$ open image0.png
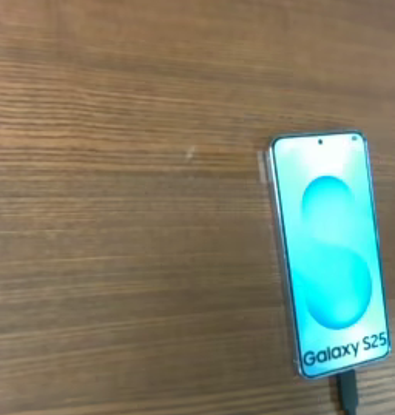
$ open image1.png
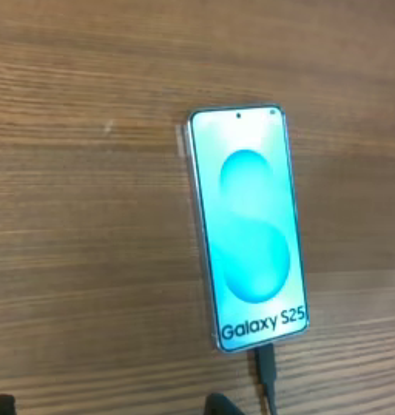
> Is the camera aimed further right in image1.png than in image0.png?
yes
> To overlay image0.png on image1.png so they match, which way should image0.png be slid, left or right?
left
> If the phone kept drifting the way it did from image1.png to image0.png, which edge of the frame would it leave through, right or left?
right
